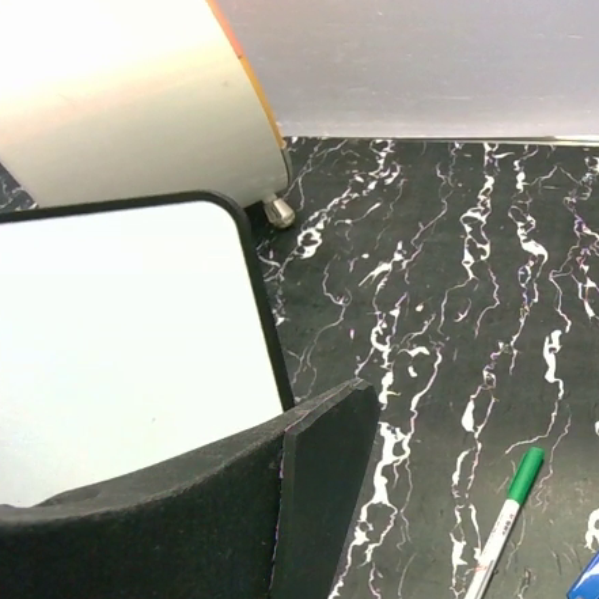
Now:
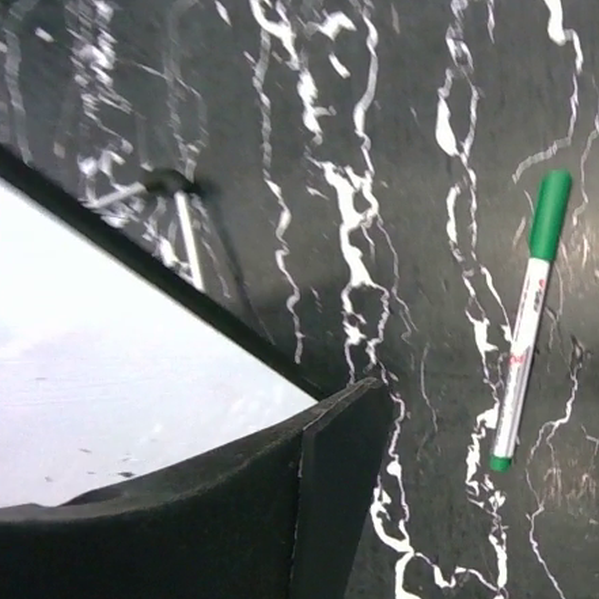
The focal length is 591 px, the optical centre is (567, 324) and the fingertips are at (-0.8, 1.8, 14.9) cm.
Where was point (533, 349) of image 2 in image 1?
[494, 565]
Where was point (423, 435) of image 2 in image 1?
out of view
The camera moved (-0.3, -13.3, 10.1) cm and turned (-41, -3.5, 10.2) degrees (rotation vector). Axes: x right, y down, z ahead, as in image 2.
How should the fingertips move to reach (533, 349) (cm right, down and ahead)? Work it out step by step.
Match in image 1: (494, 565)
Lens distortion: small
Without the rotation = (494, 565) rotated by (41, 3.5, -10.2) degrees = (537, 130)
Parallax in y = 130 - 349 = -219 px
Pixels from centre = 130 - 324 = -194 px
Depth = (focal length · move down - pixels from centre · move ahead) / parallax = (591 · (-13.3) - (-194) · 10.1) / (-219) = (-7860.3 - (-1959.4)) / (-219) = -5900.9 / (-219) = 26.9 cm
Right of the camera = (x - centre x) · depth / focal length = (533 - 567) · 26.9 / 591 = -1.5 cm
Down from the camera = (y - centre y) · depth / focal length = (349 - 324) · 26.9 / 591 = 1.1 cm
Offset = (right, down, depth) - fingertips = (-1.5, 1.1, 26.9) - (-0.8, 1.8, 14.9) = (-0.7, -0.7, 12.0) cm
Would the fingertips close on that exact spot? no
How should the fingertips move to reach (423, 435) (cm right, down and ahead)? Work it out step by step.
Match in image 1: out of view, so can't triangulate
Depth by eye ≈ 28.7 cm
Right of the camera = (x - centre x) · depth / focal length = (423 - 567) · 28.7 / 591 = -7.0 cm
Down from the camera = (y - centre y) · depth / focal length = (435 - 324) · 28.7 / 591 = 5.4 cm
Offset = (right, down, depth) - fingertips = (-7.0, 5.4, 28.7) - (-0.8, 1.8, 14.9) = (-6.2, 3.6, 13.8) cm
Would the fingertips close on that exact spot? no
